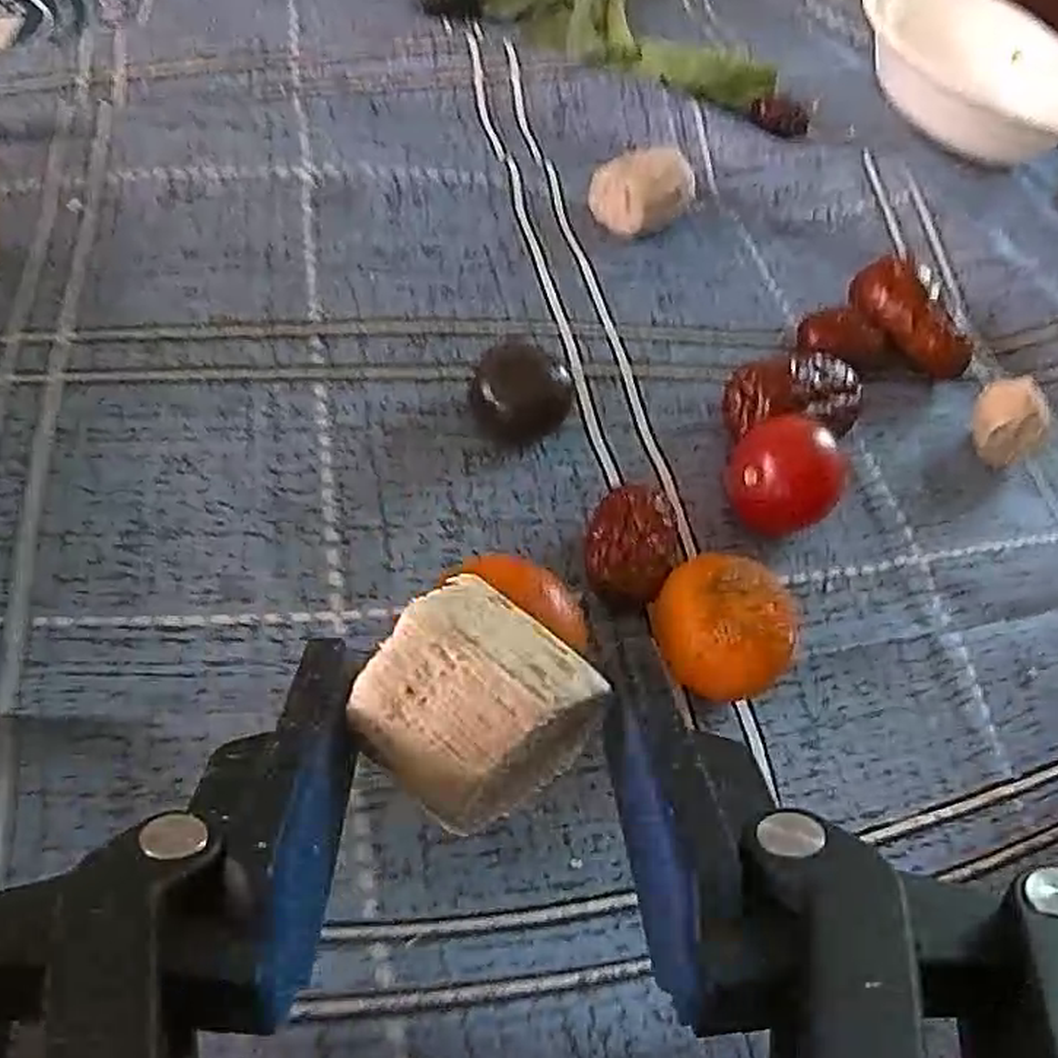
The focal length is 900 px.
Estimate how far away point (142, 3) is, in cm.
35.9
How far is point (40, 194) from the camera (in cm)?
25.6
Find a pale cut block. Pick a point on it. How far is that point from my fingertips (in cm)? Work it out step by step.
Where the fingertips would meet: at (480, 663), depth ≈ 13.1 cm
Pale cut block: at (473, 701), depth ≈ 9.9 cm
Ahead = object depth - fingertip depth = 9.9 - 13.1 = -3.2 cm
Right of the fingertips ≈ -0.1 cm
Down from the fingertips ≈ -0.4 cm
Total distance = √(ahead² + right² + down²) = √((-3.2)² + (-0.1)² + (-0.4)²) = 3.2 cm
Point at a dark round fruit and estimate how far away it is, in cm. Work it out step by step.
Pixel: (523, 391)
Opposite edges: (482, 356), (555, 430)
Size in the image = √((555 - 482)² + (430 - 356)²) = 104 px
Physical size ≈ 2.6 cm
Distance = focal length · physical size / size in the image = 900 · 2.6 / 104 = 22.5 cm
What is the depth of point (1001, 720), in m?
0.192
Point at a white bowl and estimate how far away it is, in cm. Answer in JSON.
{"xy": [968, 63], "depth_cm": 44.5}
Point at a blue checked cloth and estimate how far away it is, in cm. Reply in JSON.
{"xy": [279, 194], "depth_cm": 27.5}
